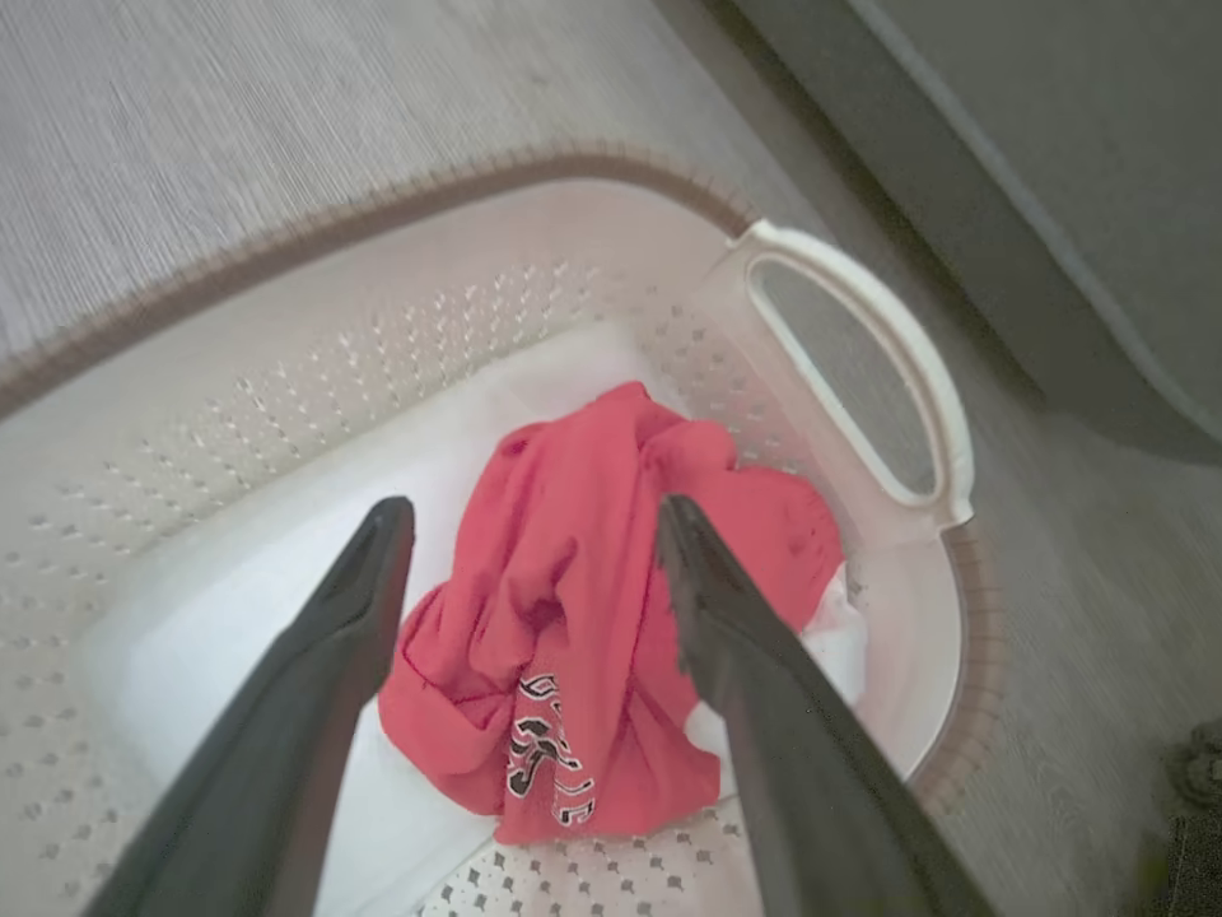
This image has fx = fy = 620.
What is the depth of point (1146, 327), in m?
0.27
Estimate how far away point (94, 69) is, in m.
0.35
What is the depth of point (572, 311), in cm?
26.8
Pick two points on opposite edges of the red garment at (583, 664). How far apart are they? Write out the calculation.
Actual span ≈ 17.8 cm
Endpoints: (496, 831), (710, 423)
Span in the image = sqrt((710 - 496)^2 + (831 - 423)^2) = 461 px
